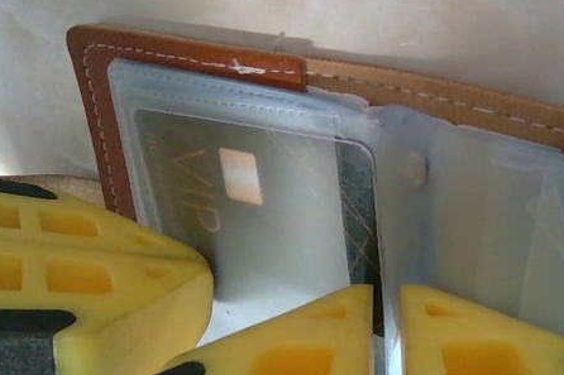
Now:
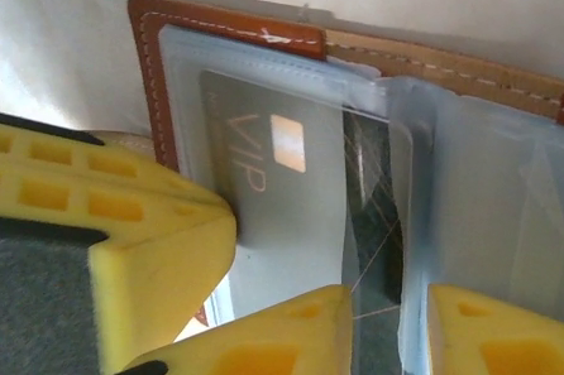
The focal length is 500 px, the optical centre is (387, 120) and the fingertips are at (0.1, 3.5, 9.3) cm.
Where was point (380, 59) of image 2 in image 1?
[366, 88]
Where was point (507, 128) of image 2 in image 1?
[509, 158]
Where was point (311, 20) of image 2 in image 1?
[288, 49]
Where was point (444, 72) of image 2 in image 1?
[437, 101]
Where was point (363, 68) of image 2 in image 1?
[349, 98]
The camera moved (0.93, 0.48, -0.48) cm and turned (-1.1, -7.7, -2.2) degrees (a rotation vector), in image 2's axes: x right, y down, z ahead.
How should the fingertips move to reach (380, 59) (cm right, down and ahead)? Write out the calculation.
Same point in image 1: (366, 88)
Lens distortion: small
With the camera's turn undone = (366, 88) rotated by (1.1, 7.7, 2.2) degrees = (435, 79)
Parallax in x = 435 - 380 = 55 px
Pixels from centre = 435 - 387 = 48 px
Depth = (focal length * move right - pixels from centre * move ahead) / parallax = (500 * 0.93 - 48 * (-0.48)) / 55 = (465 - (-23.04)) / 55 = 488.04 / 55 = 8.9 cm
Right of the camera = (x - centre x) * depth / focal length = (380 - 387) * 8.9 / 500 = -0.1 cm
Down from the camera = (y - centre y) * depth / focal length = (59 - 120) * 8.9 / 500 = -1.1 cm
From the fingertips = (right, down, depth) - fingertips = (-0.1, -1.1, 8.9) - (0.1, 3.5, 9.3) = (-0.2, -4.6, -0.4) cm
Would the fingertips close on that exact spot? no
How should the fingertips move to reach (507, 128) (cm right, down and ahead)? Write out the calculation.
Same point in image 1: (509, 158)
Lens distortion: small
With the camera's turn undone = (509, 158) rotated by (1.1, 7.7, 2.2) degrees = (581, 156)
Parallax in x = 581 - 507 = 74 px
Pixels from centre = 581 - 387 = 194 px
Depth = (focal length * move right - pixels from centre * move ahead) / parallax = (500 * 0.93 - 194 * (-0.48)) / 74 = (465 - (-93.12)) / 74 = 558.12 / 74 = 7.5 cm
Right of the camera = (x - centre x) * depth / focal length = (507 - 387) * 7.5 / 500 = 1.8 cm
Down from the camera = (y - centre y) * depth / focal length = (128 - 120) * 7.5 / 500 = 0.1 cm
From the fingertips = (right, down, depth) - fingertips = (1.8, 0.1, 7.5) - (0.1, 3.5, 9.3) = (1.7, -3.4, -1.8) cm
Would the fingertips close on that exact spot? no
